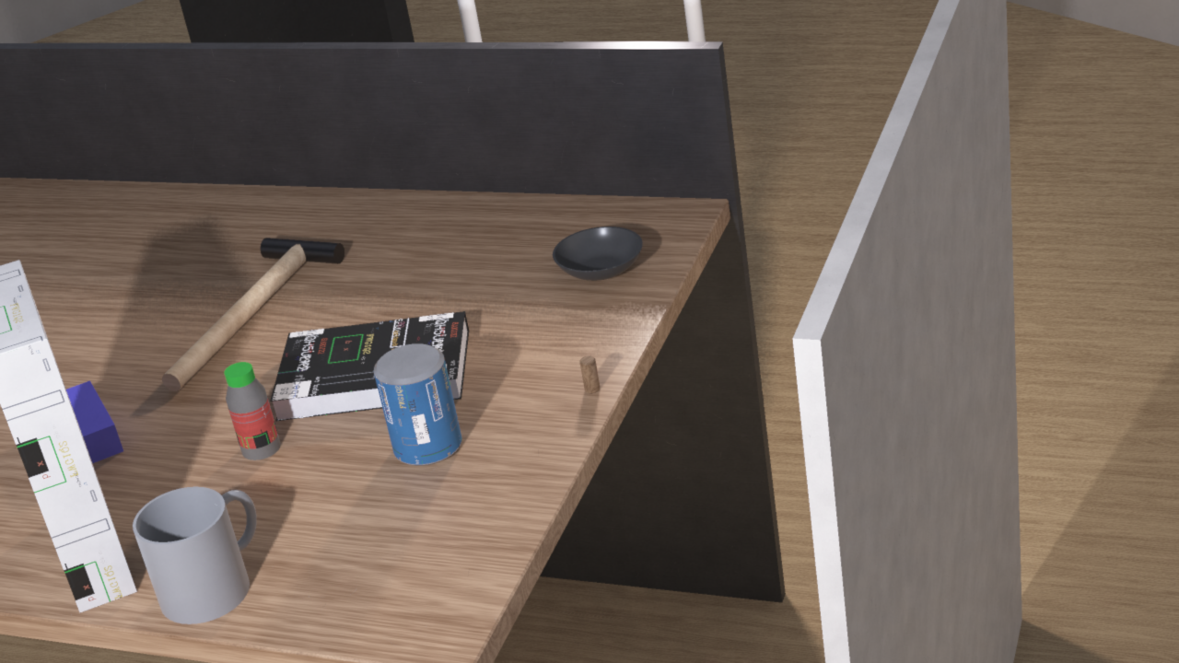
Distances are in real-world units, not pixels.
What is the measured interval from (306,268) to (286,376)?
0.991 ft

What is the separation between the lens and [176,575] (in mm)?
1696

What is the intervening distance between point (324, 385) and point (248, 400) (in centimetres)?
11.7

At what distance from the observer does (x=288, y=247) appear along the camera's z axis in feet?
7.59

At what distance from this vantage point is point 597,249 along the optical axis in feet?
7.29

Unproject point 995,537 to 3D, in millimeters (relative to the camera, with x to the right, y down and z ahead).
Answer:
(499, 253, 2223)

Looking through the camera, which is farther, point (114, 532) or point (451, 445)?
point (451, 445)

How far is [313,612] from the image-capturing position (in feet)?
5.62

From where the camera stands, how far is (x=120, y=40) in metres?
5.05

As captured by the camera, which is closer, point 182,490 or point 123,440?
point 182,490

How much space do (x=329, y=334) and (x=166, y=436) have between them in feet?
0.72

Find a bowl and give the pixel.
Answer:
(598, 252)

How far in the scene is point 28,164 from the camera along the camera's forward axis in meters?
2.66

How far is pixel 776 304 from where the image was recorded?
335.5cm

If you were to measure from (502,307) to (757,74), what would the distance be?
2224 mm

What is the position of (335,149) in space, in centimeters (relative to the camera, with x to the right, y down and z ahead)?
(-34.5, -24.8, 246.1)

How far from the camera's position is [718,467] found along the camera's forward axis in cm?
254.5

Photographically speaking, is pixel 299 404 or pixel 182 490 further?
pixel 299 404

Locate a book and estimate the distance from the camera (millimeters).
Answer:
(350, 358), 2048 millimeters
